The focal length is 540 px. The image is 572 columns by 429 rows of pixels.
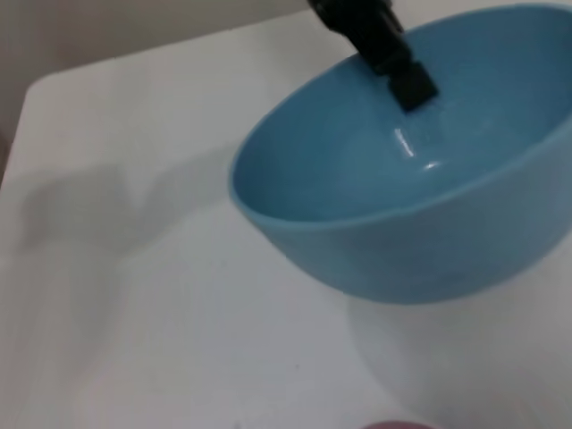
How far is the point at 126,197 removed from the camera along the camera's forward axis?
454mm

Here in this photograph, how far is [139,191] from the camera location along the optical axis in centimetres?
45.6

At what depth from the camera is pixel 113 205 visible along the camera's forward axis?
44.9 cm
